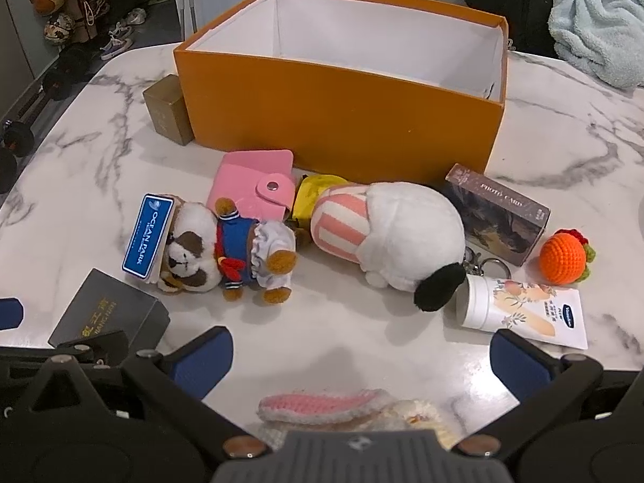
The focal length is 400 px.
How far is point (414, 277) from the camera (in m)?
0.27
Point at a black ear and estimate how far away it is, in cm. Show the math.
Position in the image: (433, 291)
Edges: (416, 304), (464, 272)
Span in pixels = sqrt((464 - 416)^2 + (304 - 272)^2) = 58 px
Actual span: about 4.0 cm
Distance = focal length * actual span / span in pixels = 400 * 4.0 / 58 = 27.6 cm
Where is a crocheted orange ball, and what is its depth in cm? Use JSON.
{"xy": [563, 255], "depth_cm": 29.2}
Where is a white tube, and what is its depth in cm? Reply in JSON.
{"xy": [540, 313], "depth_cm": 27.8}
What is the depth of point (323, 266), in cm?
31.9
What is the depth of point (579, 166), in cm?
41.7
